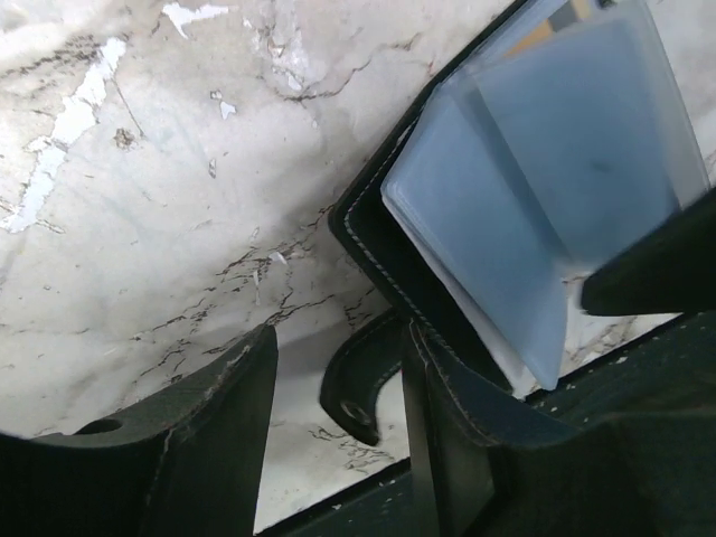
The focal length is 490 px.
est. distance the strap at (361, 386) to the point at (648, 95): 130 mm
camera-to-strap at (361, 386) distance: 179 mm
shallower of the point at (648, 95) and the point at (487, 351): The point at (648, 95)
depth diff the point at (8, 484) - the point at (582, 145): -112 mm
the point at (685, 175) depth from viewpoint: 148 mm
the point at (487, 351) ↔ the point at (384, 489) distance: 86 mm
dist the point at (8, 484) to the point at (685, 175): 176 mm
